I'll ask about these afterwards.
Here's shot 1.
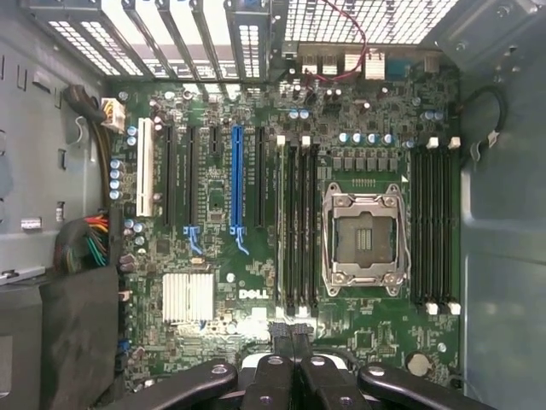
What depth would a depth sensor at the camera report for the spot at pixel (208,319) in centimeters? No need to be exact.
30 cm
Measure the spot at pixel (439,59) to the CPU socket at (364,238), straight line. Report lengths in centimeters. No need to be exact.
18 cm
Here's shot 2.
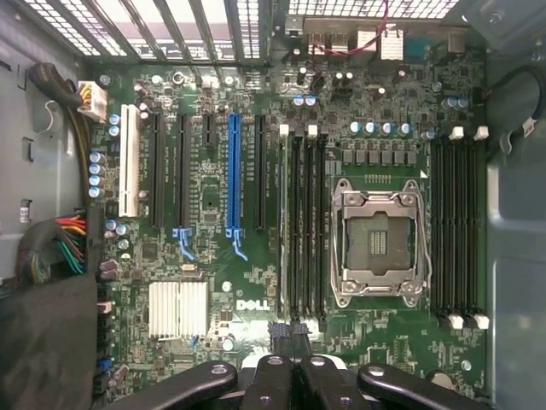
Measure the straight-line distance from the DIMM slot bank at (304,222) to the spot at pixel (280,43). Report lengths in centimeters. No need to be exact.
15 cm
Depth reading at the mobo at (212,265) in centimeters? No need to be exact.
27 cm
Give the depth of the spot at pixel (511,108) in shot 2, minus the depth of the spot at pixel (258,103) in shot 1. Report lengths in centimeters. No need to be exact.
-6 cm
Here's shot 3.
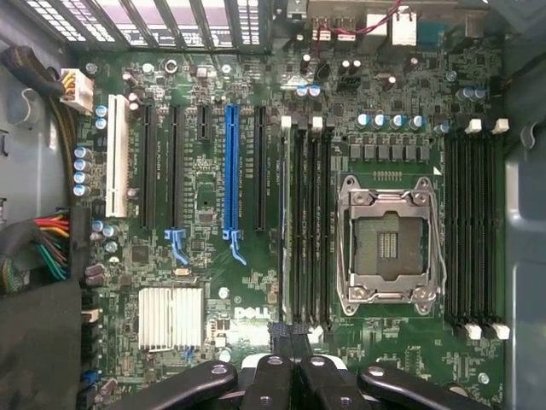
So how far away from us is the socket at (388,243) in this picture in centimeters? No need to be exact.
25 cm
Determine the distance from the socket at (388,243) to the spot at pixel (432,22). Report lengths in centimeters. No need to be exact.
16 cm
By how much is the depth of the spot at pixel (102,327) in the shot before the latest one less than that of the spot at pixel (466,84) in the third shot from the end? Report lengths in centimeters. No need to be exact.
4 cm
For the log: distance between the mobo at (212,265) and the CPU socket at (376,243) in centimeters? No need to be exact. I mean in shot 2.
13 cm
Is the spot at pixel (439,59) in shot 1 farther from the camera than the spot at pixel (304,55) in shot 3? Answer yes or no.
yes
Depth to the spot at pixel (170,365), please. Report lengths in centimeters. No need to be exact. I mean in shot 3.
25 cm
